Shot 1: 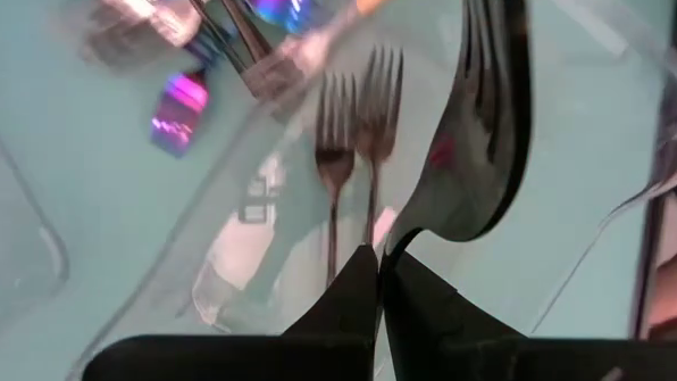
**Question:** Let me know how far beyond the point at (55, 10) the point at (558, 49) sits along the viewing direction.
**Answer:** 0.036 m

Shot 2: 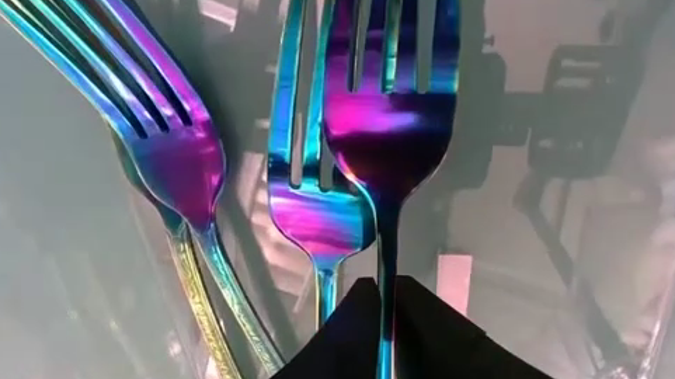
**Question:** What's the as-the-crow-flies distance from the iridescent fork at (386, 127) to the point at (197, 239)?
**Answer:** 0.064 m

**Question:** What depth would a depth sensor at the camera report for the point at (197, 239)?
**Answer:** 0.125 m

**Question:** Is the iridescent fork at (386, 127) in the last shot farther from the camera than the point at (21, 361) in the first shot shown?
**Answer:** no

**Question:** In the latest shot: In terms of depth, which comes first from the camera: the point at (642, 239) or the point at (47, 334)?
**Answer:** the point at (642, 239)

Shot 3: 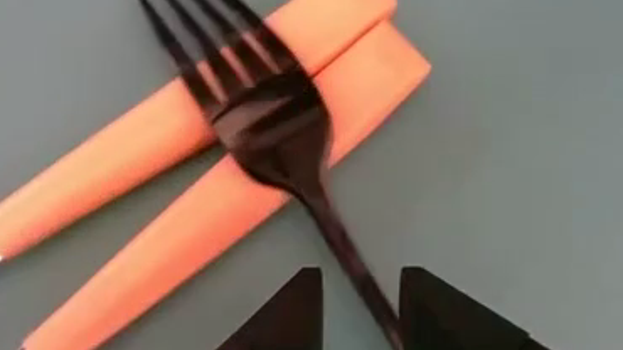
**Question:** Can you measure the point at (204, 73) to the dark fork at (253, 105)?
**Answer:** 0.014 m

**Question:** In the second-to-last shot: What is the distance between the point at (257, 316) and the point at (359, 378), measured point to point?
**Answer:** 0.085 m

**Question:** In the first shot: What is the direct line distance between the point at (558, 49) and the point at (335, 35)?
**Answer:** 0.154 m

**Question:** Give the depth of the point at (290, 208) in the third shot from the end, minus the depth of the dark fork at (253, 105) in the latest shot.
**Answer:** 0.117 m

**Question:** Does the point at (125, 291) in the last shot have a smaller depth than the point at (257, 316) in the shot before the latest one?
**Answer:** yes

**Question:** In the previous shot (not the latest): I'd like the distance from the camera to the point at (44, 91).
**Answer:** 0.116 m

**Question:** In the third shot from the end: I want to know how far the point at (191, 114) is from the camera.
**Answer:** 0.215 m

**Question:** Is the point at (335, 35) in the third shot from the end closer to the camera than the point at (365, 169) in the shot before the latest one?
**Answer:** no

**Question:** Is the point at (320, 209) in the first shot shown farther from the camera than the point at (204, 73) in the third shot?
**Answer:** yes

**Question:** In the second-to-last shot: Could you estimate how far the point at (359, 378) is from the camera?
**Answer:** 0.059 m

